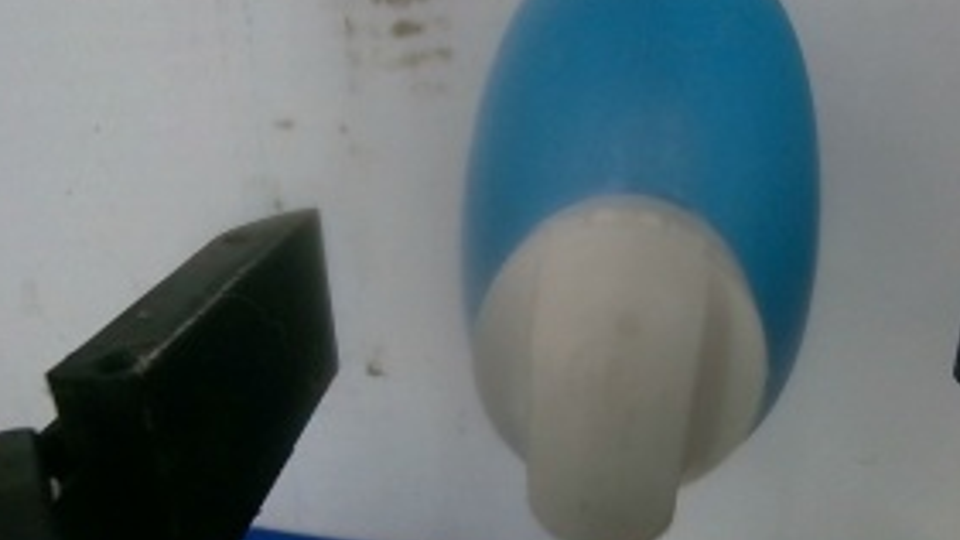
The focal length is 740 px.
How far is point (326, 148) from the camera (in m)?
0.278
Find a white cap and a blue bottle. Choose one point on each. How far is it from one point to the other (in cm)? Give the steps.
White cap: pixel (616, 326), depth ≈ 7.6 cm
Blue bottle: pixel (582, 281), depth ≈ 7.8 cm
Gap in the image plane ≈ 0.6 cm
Depth gap = 7.8 - 7.6 = 0.2 cm
Distance = √(gap in the image plane² + depth gap²) = √(0.6² + 0.2²) = 0.6 cm
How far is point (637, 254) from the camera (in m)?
0.078
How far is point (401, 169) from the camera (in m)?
0.276
